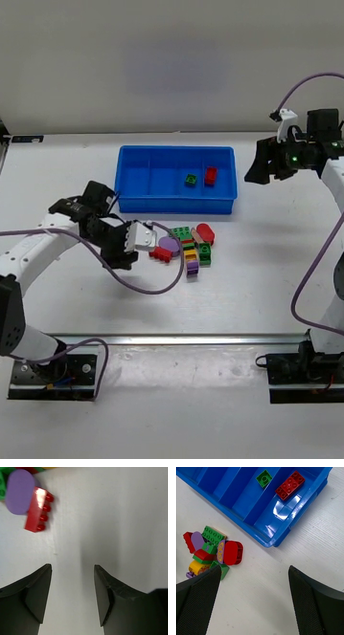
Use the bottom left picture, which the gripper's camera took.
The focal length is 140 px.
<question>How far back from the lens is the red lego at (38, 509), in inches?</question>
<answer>Estimated at 7.9 in.</answer>
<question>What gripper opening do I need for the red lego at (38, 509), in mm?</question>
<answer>Maybe 31 mm.</answer>
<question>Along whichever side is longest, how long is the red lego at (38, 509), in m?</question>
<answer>Probably 0.064 m.</answer>
